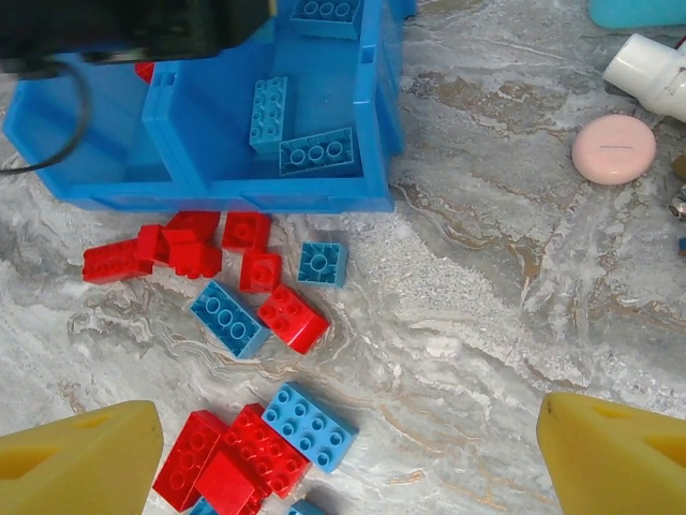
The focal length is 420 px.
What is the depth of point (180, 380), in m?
0.356
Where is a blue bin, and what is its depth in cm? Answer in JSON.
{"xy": [165, 147], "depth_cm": 29.7}
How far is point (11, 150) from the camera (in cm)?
50.1
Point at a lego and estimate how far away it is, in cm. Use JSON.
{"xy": [284, 311], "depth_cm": 32.2}
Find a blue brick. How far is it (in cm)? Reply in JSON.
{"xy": [303, 421], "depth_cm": 29.7}
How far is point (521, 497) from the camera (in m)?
0.263
